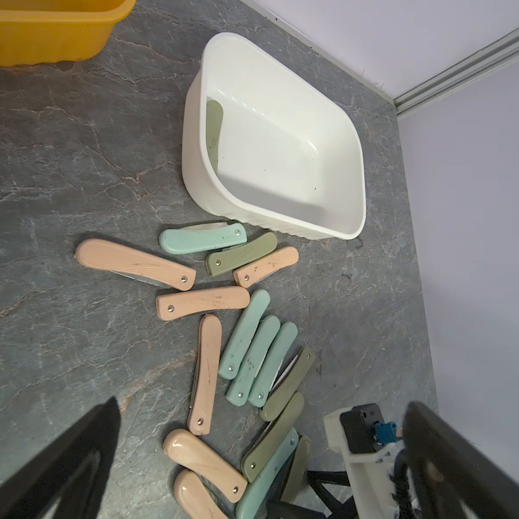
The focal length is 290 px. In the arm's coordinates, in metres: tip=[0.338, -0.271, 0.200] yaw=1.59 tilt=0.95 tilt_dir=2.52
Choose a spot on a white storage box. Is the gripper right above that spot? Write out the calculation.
White storage box: at (281, 181)
Where the gripper would land: (105, 369)
Error right in the picture ≈ 0.191 m
Error up in the picture ≈ 0.207 m
Picture right, in the arm's axes = (cos(yaw), sin(yaw)) = (cos(1.59), sin(1.59)) = (-0.019, 1.000)
Picture up, in the arm's axes = (-sin(yaw), cos(yaw)) = (-1.000, -0.019)
Move = error right · picture right + error up · picture up = 0.191 · (-0.019, 1.000) + 0.207 · (-1.000, -0.019) = (-0.211, 0.187) m
New position = tip + move = (0.338, -0.271) + (-0.211, 0.187) = (0.127, -0.084) m
Length of the move = √((-0.211)² + 0.187²) = 0.282 m
Lined up (within 0.02 m)? 0.282 ≥ 0.02, so no
